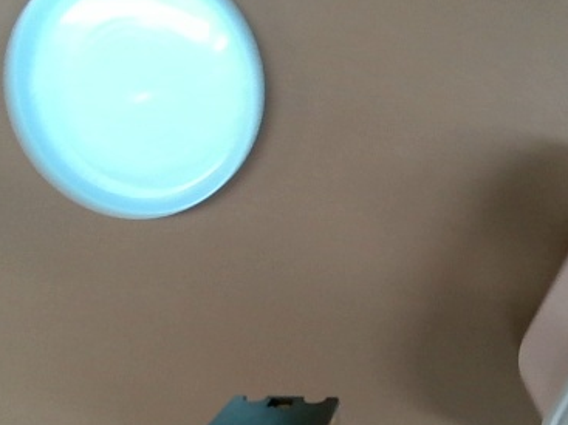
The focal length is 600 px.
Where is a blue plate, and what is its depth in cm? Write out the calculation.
Location: (133, 70)
Edge pixels: (20, 142), (248, 27)
Size in the image = √((248 − 20)² + (142 − 27)²) = 255 px
Real size ≈ 19.2 cm
Depth = focal length × real size / size in the image = 600 × 19.2 / 255 = 45.2 cm
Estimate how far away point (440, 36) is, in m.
0.442
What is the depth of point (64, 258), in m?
0.498
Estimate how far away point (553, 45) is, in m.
0.443
